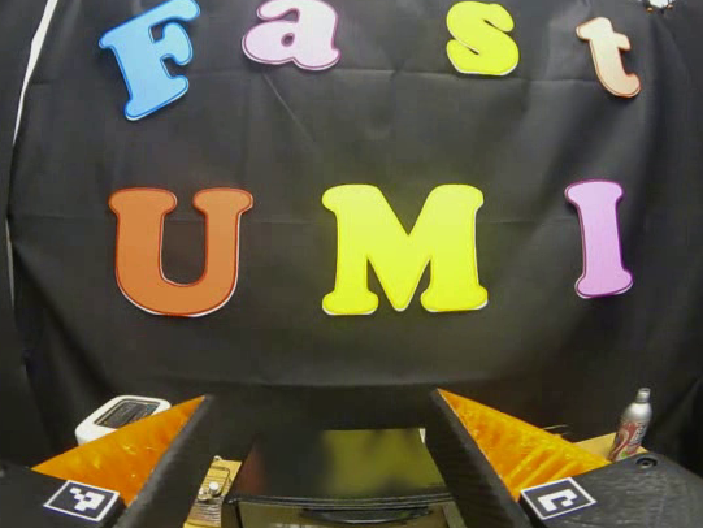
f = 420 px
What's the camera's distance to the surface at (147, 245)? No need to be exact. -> 0.73m
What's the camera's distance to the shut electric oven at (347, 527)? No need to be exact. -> 0.33m
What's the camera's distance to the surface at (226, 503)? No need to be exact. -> 0.34m
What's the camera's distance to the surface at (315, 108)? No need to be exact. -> 0.75m
